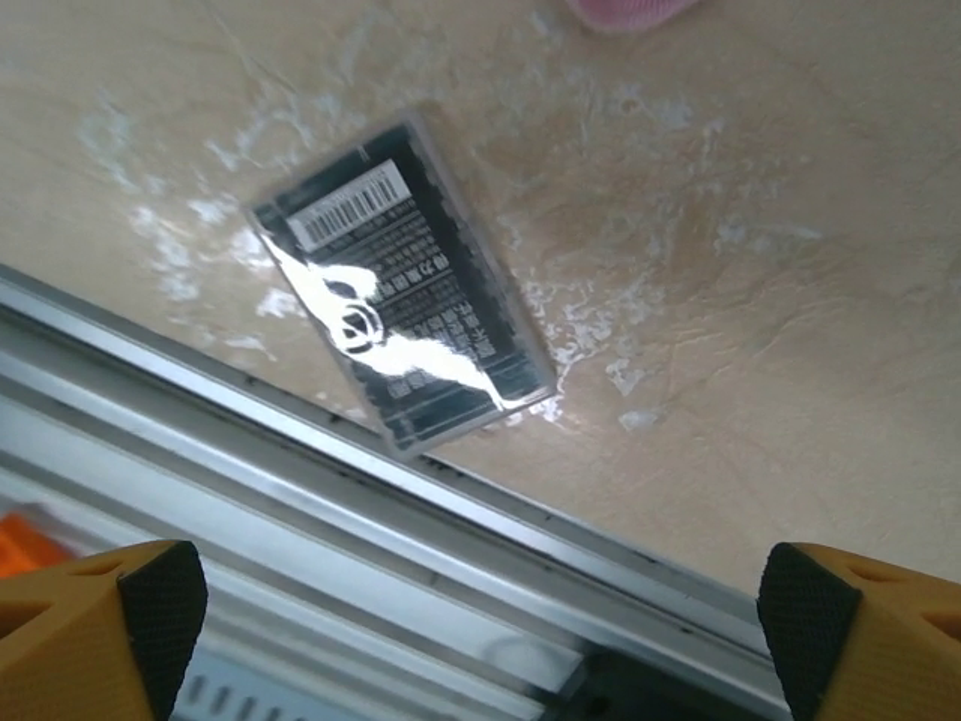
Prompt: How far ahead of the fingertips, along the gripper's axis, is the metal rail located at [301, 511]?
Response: 4 in.

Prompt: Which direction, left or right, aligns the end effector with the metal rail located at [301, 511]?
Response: Left.

